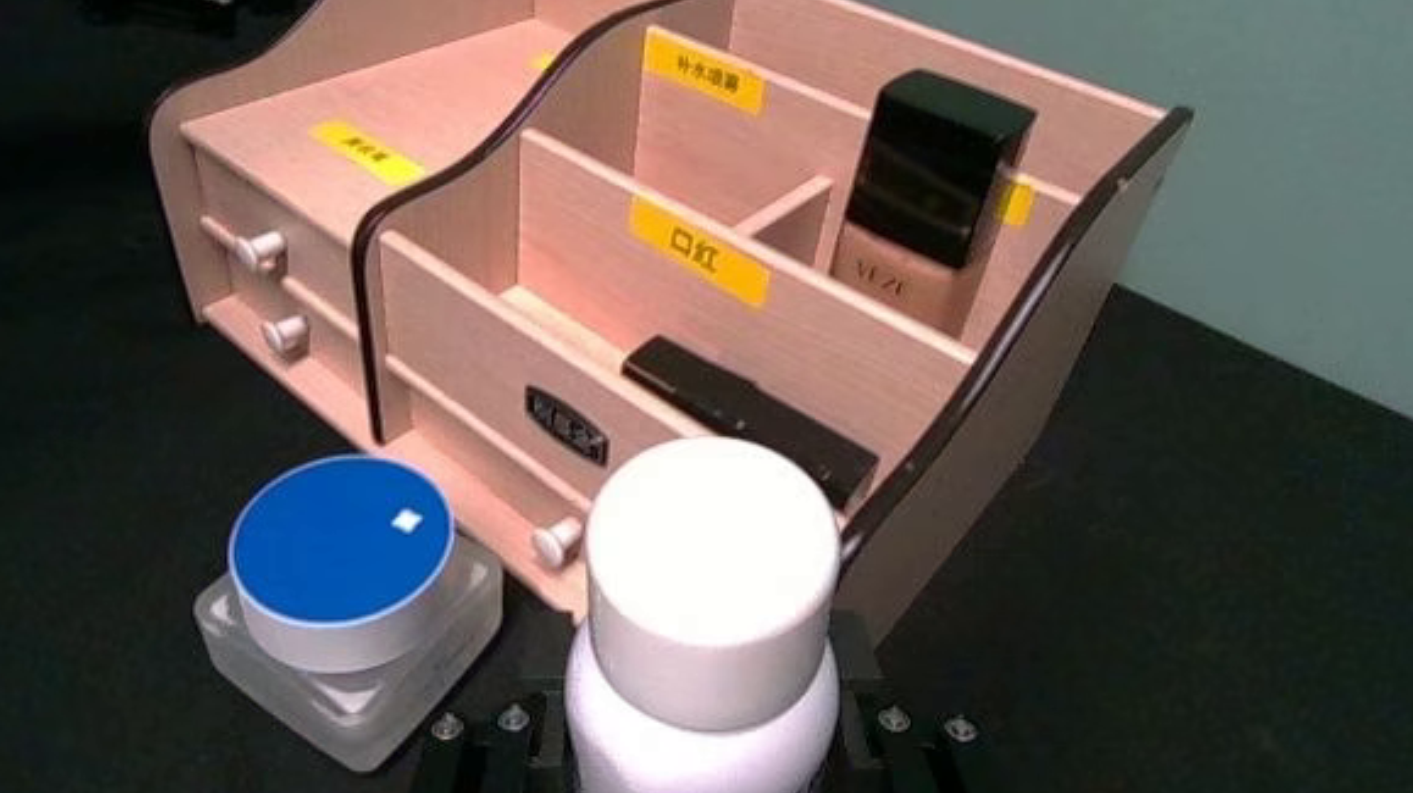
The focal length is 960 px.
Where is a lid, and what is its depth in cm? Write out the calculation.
Location: (711, 538)
Opposite edges: (712, 437), (712, 728)
Span in the image = 728 - 437 = 291 px
Real span ~ 3.8 cm
Depth = focal length * real span / span in the image = 960 * 3.8 / 291 = 12.5 cm
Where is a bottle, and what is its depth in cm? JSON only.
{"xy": [699, 669], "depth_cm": 11.6}
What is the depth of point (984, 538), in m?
0.33
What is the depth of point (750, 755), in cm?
12.7
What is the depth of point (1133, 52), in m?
0.43
